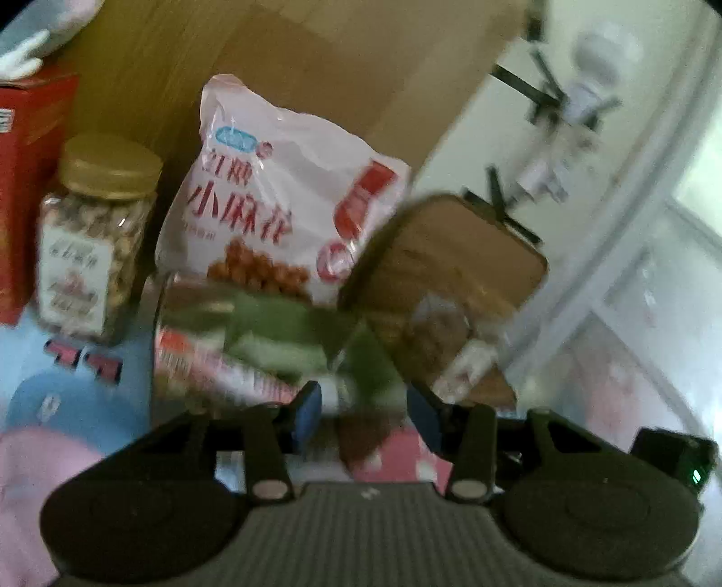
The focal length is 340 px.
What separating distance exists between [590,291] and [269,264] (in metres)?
0.578

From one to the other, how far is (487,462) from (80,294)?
26.8 centimetres

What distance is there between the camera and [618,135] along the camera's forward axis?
43.5cm

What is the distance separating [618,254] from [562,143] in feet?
0.939

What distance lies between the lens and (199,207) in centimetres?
23.8

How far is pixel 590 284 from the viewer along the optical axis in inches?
21.57

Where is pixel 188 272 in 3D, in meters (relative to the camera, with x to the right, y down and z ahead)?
(-0.155, -0.032, 0.258)

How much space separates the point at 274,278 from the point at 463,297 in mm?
193

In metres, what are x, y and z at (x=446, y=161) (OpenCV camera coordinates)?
(0.093, -0.181, 0.374)

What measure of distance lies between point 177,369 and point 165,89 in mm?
243

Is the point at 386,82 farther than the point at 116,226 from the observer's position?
Yes

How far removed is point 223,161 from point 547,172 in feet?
1.274

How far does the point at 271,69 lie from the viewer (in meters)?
0.236

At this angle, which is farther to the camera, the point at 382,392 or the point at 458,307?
the point at 458,307

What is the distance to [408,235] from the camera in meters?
0.410

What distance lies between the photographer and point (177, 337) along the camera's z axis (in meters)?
0.181

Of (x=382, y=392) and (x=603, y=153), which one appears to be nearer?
(x=382, y=392)

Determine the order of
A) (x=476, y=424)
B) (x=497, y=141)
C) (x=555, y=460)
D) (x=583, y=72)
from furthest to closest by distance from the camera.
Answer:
(x=497, y=141) → (x=583, y=72) → (x=476, y=424) → (x=555, y=460)

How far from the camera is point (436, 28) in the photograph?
251 millimetres

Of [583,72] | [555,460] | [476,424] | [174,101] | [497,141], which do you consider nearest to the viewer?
[555,460]

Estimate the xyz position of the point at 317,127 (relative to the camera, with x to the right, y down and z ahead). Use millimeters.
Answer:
(-48, -170, 278)

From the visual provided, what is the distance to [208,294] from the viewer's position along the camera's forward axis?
0.764 ft

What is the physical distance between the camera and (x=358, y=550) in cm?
4.2
